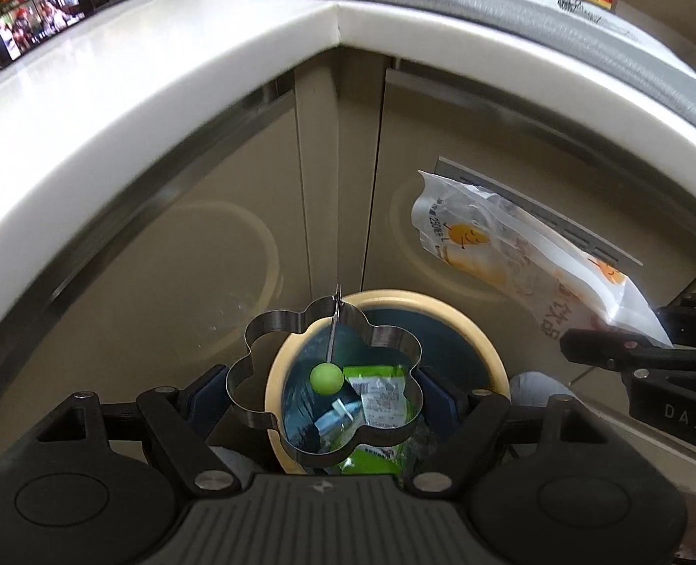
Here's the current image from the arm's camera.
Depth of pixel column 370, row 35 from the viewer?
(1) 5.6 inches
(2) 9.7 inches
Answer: (2) 9.7 inches
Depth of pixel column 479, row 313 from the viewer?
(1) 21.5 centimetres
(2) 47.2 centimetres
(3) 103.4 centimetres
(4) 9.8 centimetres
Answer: (2) 47.2 centimetres
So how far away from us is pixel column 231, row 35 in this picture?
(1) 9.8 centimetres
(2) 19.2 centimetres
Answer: (2) 19.2 centimetres
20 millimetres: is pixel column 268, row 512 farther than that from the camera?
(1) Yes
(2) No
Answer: (1) Yes
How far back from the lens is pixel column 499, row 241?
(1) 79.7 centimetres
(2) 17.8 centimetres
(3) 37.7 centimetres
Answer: (2) 17.8 centimetres
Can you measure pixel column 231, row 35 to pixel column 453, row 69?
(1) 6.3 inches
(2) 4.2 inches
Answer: (1) 6.3 inches
